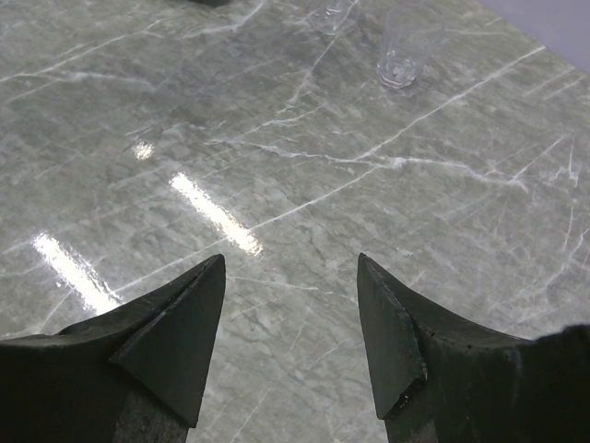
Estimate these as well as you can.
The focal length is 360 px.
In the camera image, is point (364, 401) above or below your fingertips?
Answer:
Below
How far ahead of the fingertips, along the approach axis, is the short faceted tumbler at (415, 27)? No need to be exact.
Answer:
41 centimeters
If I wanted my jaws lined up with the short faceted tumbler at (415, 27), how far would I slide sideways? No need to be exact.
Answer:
Right 15 centimeters
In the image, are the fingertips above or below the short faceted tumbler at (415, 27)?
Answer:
Below
